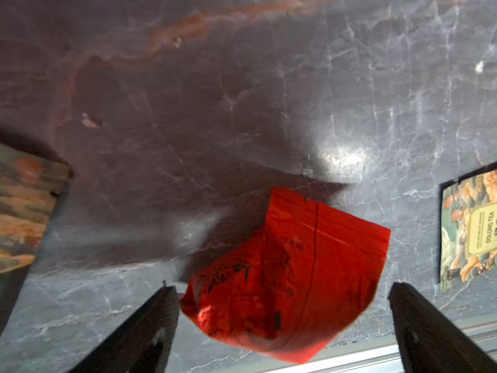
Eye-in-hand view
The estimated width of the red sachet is 0.056 m.
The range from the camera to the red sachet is 0.082 m.
